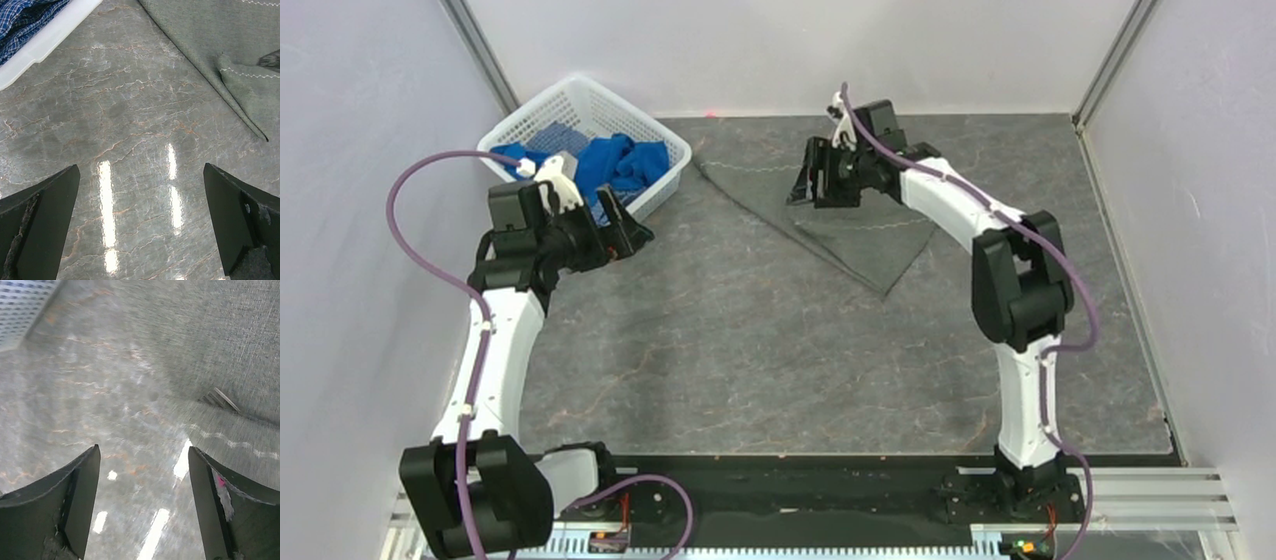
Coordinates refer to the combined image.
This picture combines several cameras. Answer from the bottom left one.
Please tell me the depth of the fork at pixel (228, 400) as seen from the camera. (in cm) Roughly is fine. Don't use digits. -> twenty-one centimetres
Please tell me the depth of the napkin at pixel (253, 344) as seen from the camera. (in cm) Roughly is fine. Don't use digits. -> nineteen centimetres
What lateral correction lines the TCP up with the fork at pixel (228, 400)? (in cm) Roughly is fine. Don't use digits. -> eight centimetres right
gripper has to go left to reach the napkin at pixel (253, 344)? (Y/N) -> N
